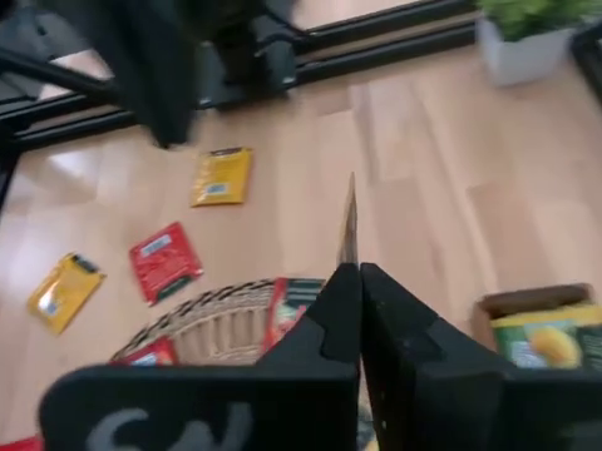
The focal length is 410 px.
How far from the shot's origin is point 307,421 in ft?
0.115

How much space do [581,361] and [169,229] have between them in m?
0.388

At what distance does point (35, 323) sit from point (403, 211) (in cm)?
40.5

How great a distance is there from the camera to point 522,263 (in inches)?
13.60

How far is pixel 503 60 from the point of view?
1.303ft

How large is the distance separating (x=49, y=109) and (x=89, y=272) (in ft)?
0.900

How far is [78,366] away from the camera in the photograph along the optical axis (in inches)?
15.99

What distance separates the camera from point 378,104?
1.528 feet

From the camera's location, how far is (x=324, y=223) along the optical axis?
1.351 ft

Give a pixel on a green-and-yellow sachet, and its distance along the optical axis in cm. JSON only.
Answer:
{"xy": [557, 336], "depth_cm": 26.5}

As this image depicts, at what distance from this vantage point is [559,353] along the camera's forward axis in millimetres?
259

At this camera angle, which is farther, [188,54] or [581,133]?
[581,133]

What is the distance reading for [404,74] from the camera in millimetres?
476

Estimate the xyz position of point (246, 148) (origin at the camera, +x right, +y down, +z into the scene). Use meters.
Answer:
(-0.064, -0.090, 0.478)

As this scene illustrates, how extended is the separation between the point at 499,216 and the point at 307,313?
0.345 meters

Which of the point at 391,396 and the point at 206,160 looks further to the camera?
the point at 206,160

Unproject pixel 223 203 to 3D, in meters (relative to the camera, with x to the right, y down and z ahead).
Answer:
(-0.085, -0.024, 0.452)

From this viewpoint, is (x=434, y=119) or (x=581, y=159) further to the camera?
(x=434, y=119)

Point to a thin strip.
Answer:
[348,228]
